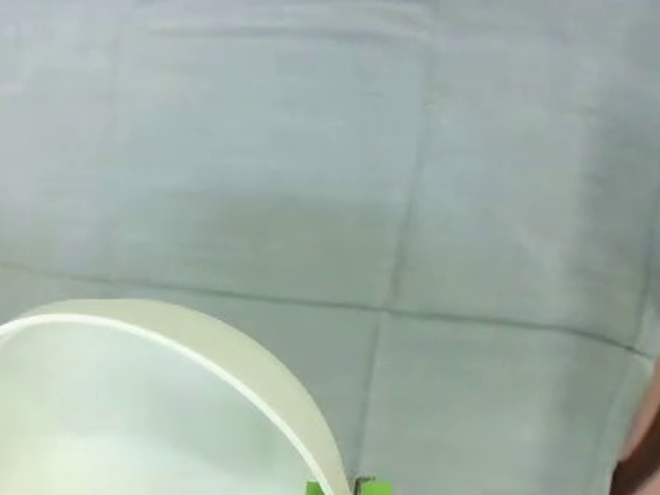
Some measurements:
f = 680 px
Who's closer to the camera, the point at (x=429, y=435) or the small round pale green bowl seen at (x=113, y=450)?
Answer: I'd say the small round pale green bowl seen at (x=113, y=450).
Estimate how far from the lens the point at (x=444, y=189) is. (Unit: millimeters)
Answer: Approximately 234 mm.
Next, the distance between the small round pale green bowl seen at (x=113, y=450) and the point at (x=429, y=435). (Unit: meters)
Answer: It comes to 0.13 m.
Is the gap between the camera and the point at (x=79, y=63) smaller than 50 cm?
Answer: yes
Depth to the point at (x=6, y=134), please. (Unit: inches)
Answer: Estimated at 10 in.
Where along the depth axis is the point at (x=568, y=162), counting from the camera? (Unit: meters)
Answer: Depth: 0.23 m.
